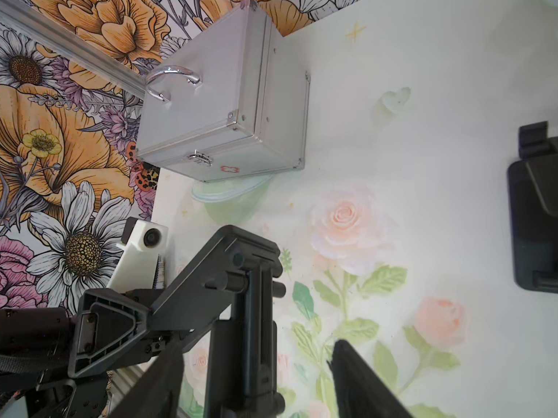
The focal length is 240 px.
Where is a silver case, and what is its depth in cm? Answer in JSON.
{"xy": [228, 129], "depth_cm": 29.7}
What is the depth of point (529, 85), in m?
0.250
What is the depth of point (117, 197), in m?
0.655
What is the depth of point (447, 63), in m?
0.297
